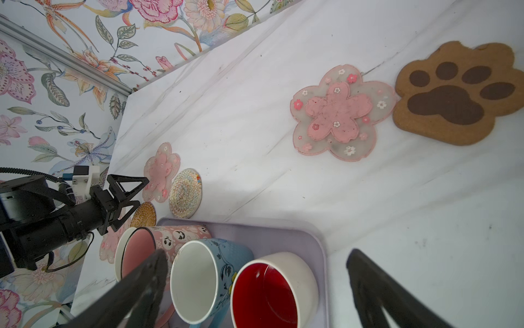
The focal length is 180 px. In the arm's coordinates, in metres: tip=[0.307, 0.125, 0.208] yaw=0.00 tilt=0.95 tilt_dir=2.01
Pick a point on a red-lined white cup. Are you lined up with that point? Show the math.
Red-lined white cup: at (275, 288)
Going straight down, the gripper lands at: (325, 240)
Offset right in the image ≈ -0.075 m
Offset up in the image ≈ -0.060 m
Image right, in the arm's axes = (cos(yaw), sin(yaw)) = (cos(0.00), sin(0.00)) = (1.000, 0.000)
Image up, in the arm's axes = (-sin(yaw), cos(yaw)) = (0.000, 1.000)
Move = offset right * image right + offset up * image up = -0.075 * (1.000, 0.000) + (-0.060) * (0.000, 1.000) = (-0.075, -0.060) m
Target = tip + move = (0.307, 0.125) + (-0.075, -0.060) = (0.232, 0.065) m
Length of the move = sqrt((-0.075)^2 + (-0.060)^2) = 0.096 m
Lined up (within 0.02 m)? 0.096 >= 0.02, so no
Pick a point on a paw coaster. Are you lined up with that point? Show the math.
Paw coaster: at (459, 88)
Going straight down, the gripper lands at: (325, 240)
Offset right in the image ≈ 0.177 m
Offset up in the image ≈ 0.159 m
Image right, in the arm's axes = (cos(yaw), sin(yaw)) = (cos(0.00), sin(0.00)) = (1.000, 0.000)
Image up, in the arm's axes = (-sin(yaw), cos(yaw)) = (0.000, 1.000)
Move = offset right * image right + offset up * image up = 0.177 * (1.000, 0.000) + 0.159 * (0.000, 1.000) = (0.177, 0.159) m
Target = tip + move = (0.307, 0.125) + (0.177, 0.159) = (0.484, 0.284) m
Length of the move = sqrt(0.177^2 + 0.159^2) = 0.238 m
Lined up (within 0.02 m)? 0.238 >= 0.02, so no
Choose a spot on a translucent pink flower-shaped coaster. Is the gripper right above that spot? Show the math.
Translucent pink flower-shaped coaster: at (337, 110)
Going straight down, the gripper lands at: (325, 240)
Offset right in the image ≈ 0.044 m
Offset up in the image ≈ 0.179 m
Image right, in the arm's axes = (cos(yaw), sin(yaw)) = (cos(0.00), sin(0.00)) = (1.000, 0.000)
Image up, in the arm's axes = (-sin(yaw), cos(yaw)) = (0.000, 1.000)
Move = offset right * image right + offset up * image up = 0.044 * (1.000, 0.000) + 0.179 * (0.000, 1.000) = (0.044, 0.179) m
Target = tip + move = (0.307, 0.125) + (0.044, 0.179) = (0.351, 0.304) m
Length of the move = sqrt(0.044^2 + 0.179^2) = 0.184 m
Lined up (within 0.02 m)? 0.184 >= 0.02, so no
